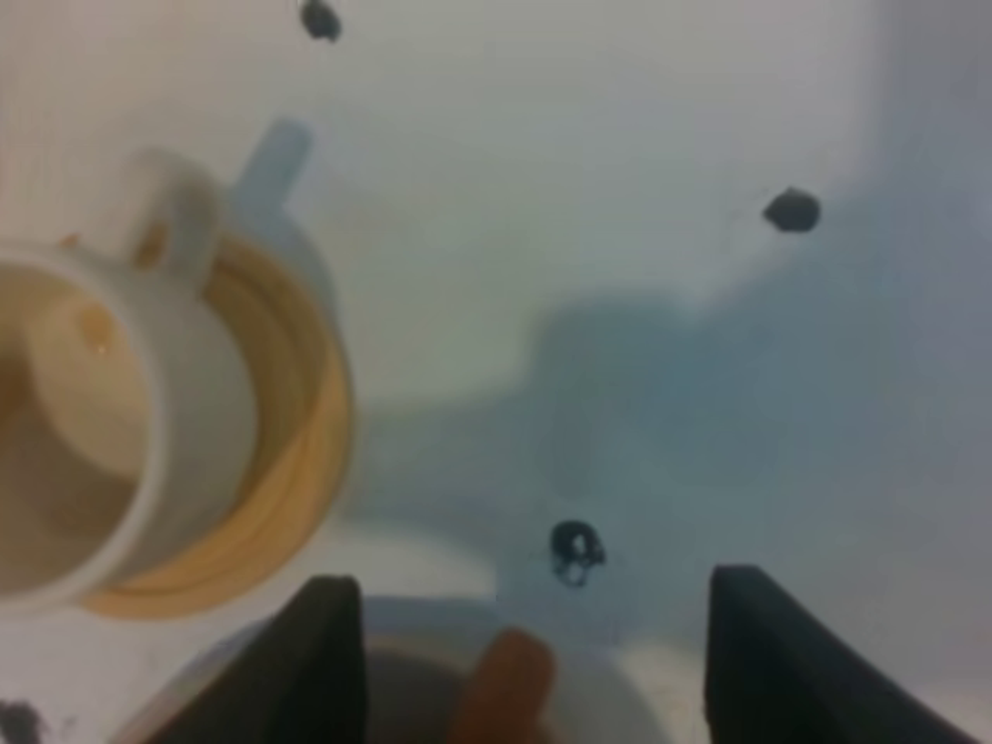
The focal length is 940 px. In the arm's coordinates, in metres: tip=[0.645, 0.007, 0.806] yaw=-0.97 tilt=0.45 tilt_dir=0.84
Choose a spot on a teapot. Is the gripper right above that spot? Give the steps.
Teapot: pixel (512, 687)
Where the gripper would land: (534, 552)
Gap right in the picture ≈ -0.003 m
Gap up in the picture ≈ -0.022 m
Picture right, in the arm's axes = (cos(yaw), sin(yaw)) = (cos(-0.97), sin(-0.97)) = (0.565, -0.825)
Picture up, in the arm's axes = (-sin(yaw), cos(yaw)) = (0.825, 0.565)
Move = gap right × picture right + gap up × picture up = -0.003 × (0.565, -0.825) + (-0.022) × (0.825, 0.565) = (-0.020, -0.010) m
Target = tip + move = (0.645, 0.007) + (-0.020, -0.010) = (0.625, -0.003) m
Length of the move = √((-0.020)² + (-0.010)²) = 0.022 m
Lined up (within 0.02 m)? 0.022 ≥ 0.02, so no
